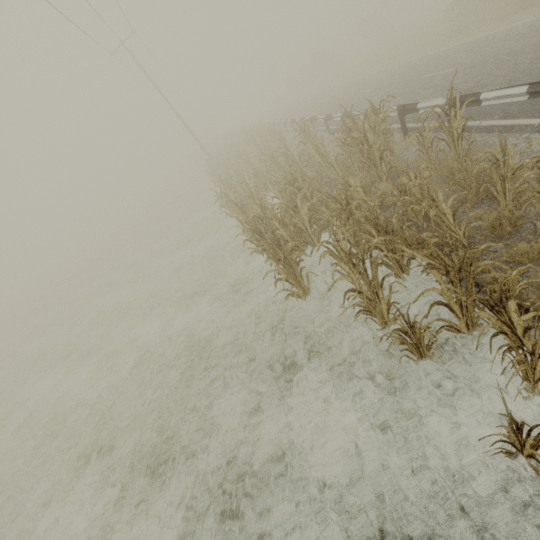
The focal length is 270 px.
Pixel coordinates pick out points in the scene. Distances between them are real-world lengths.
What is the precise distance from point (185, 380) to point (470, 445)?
5.75m

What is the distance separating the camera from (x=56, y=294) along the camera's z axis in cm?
2678

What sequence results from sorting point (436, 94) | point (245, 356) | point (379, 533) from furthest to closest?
point (436, 94) → point (245, 356) → point (379, 533)

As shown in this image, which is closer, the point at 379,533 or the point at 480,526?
the point at 480,526

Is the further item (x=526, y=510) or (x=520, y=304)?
(x=520, y=304)

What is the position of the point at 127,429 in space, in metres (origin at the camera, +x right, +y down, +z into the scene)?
(-3.43, 3.86, 6.52)

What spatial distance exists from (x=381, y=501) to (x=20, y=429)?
12395mm

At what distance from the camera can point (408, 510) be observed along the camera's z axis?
2.98 meters

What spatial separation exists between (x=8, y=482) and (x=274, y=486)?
8.84 m

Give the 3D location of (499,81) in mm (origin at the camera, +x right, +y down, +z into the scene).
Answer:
(6616, -5427, 7770)

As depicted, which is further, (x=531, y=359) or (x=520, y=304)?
(x=520, y=304)

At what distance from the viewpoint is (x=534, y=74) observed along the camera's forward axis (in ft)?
23.0

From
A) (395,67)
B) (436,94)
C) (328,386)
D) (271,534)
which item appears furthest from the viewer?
(395,67)

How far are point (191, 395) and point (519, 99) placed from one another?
31.3 feet

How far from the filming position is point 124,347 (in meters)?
9.98

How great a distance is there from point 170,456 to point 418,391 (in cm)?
473

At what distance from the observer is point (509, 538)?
2500 millimetres

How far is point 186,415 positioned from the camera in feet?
19.1

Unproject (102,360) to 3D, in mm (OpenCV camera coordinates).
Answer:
(-6290, 3407, 10141)

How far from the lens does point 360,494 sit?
3301 millimetres

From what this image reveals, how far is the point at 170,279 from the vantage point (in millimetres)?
12609

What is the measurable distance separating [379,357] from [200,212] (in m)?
17.4
